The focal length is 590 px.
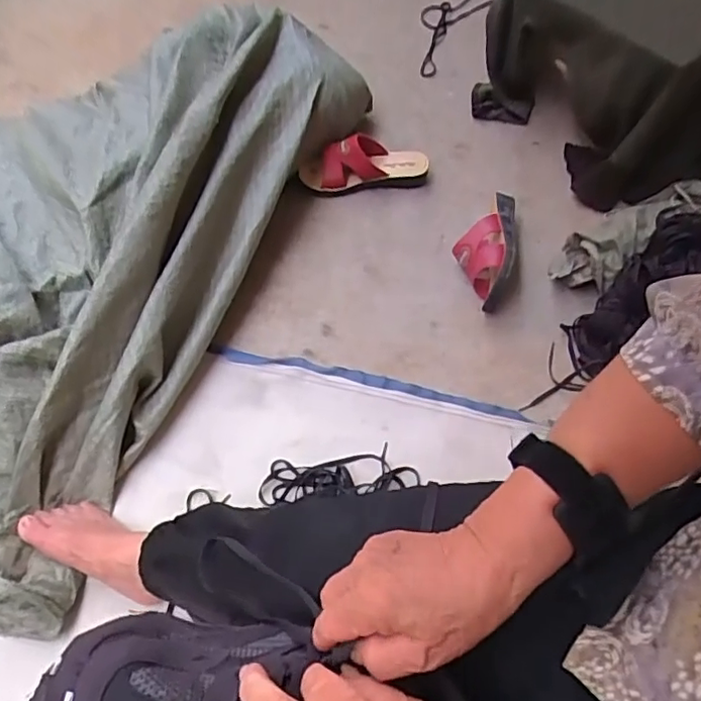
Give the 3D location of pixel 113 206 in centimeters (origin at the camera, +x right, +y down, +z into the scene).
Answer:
(-36.8, -22.3, 91.1)

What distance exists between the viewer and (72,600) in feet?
2.382

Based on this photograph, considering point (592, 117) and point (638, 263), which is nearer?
point (638, 263)

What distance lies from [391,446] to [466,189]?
1.906ft

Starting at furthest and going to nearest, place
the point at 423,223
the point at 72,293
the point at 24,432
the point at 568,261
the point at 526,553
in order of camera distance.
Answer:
the point at 423,223
the point at 568,261
the point at 72,293
the point at 24,432
the point at 526,553

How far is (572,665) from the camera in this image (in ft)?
1.124

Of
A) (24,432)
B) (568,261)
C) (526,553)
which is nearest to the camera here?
(526,553)

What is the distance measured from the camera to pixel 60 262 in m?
0.878

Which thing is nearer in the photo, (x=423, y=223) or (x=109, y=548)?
(x=109, y=548)

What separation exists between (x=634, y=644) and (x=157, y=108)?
3.258 feet

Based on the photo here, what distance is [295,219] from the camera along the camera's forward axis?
1050 mm

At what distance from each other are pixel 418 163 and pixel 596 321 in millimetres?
436

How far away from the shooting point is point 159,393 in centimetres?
82.7

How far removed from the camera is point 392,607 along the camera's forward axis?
0.300m

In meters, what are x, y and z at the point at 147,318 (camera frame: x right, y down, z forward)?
(-0.279, -0.044, 0.810)

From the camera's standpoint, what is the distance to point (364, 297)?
0.975 m

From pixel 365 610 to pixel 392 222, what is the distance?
0.838 meters

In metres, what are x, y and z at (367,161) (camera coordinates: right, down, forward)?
(0.031, -0.349, 1.083)

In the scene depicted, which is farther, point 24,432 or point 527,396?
point 527,396

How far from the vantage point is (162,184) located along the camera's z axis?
842mm

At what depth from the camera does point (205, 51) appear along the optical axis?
1.057 metres

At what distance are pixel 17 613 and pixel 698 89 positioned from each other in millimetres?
1259

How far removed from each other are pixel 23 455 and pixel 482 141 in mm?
978
